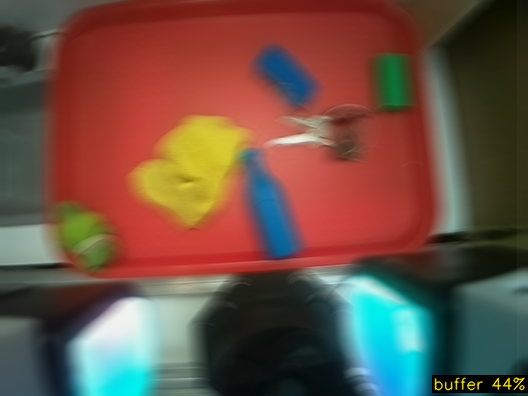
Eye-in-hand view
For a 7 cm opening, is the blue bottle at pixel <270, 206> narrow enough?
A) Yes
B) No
A)
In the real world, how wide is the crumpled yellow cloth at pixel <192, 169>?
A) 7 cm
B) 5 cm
A)
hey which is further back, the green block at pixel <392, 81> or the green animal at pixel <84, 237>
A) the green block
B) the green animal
A)
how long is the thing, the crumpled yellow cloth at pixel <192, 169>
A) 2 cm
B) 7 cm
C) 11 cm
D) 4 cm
C)
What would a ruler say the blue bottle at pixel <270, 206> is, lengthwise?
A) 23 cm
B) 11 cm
B)
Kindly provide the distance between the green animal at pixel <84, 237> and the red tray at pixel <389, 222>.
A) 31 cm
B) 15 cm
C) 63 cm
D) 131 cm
A)
